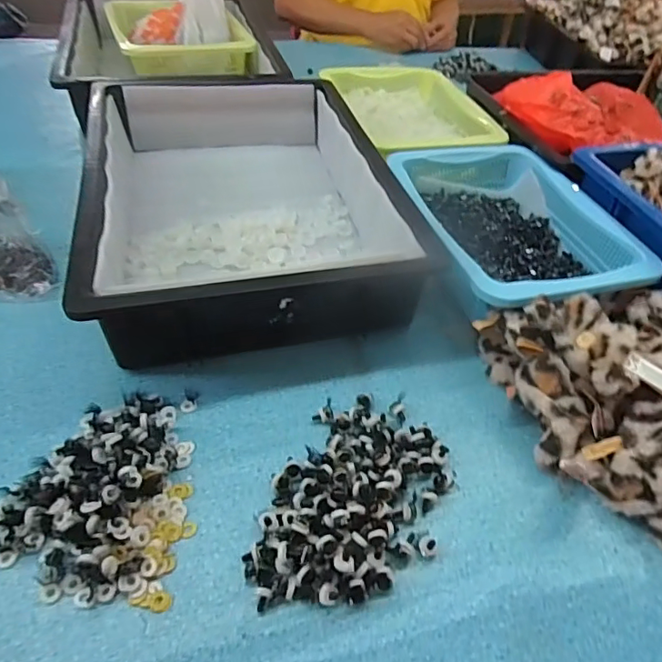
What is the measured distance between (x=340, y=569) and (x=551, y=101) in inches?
24.40

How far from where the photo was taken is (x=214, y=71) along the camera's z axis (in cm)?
88.5

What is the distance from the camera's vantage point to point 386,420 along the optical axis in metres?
0.435

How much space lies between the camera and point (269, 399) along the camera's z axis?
459mm

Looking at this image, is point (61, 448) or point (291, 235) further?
point (291, 235)

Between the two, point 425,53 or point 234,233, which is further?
point 425,53

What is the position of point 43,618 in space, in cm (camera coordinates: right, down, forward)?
(-17.0, 17.1, 33.4)

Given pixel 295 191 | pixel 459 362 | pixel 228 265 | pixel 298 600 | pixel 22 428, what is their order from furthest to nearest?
pixel 295 191 > pixel 228 265 > pixel 459 362 > pixel 22 428 > pixel 298 600

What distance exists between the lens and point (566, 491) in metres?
0.398

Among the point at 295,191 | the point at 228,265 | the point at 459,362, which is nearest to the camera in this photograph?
the point at 459,362

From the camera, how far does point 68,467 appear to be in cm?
39.6

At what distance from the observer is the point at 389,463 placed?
0.398 metres

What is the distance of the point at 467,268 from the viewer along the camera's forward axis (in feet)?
1.570

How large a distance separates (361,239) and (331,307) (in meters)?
0.161

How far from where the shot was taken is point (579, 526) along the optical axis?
377 millimetres

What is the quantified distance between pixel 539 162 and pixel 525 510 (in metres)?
0.438

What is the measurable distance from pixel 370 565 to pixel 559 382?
20.1 centimetres

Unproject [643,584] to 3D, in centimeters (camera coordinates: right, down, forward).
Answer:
(21.1, 17.0, 34.4)

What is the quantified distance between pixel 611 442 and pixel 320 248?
35.2cm

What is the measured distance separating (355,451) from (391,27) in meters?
1.005

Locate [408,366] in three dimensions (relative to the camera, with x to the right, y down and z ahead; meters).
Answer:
(0.074, 0.033, 0.494)

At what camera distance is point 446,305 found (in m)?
0.535

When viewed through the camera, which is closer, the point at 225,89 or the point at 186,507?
the point at 186,507
